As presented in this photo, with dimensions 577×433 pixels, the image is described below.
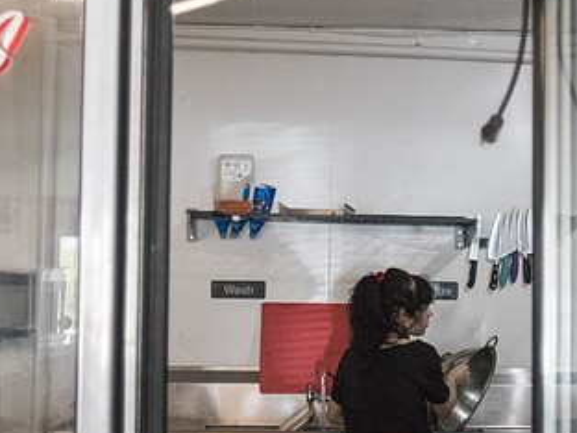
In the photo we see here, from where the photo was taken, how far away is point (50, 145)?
7.10ft

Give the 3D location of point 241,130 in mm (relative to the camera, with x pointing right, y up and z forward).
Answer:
(-242, 450, 5807)

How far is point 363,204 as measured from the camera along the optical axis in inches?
228

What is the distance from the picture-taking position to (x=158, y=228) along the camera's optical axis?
2.09m

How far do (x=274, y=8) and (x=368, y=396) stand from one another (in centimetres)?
210

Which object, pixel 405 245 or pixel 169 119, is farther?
pixel 405 245

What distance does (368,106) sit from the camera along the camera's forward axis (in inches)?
229

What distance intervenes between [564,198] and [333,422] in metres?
3.63

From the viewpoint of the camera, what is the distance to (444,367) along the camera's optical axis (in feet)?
18.1

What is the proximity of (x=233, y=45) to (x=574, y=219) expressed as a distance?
393cm

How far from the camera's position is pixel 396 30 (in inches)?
226

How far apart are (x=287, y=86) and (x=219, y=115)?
0.39 metres

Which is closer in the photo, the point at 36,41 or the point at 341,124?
the point at 36,41

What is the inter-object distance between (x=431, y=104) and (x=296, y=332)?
140cm

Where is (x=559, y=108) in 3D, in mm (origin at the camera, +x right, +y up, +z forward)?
(529, 211, 2114)

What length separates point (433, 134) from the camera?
5806 millimetres

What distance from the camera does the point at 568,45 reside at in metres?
2.02

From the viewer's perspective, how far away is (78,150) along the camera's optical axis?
2.10 meters

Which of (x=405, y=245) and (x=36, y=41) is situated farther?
(x=405, y=245)

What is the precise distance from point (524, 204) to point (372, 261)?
861mm

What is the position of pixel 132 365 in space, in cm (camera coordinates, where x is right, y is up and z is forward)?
(-28, -27, 205)
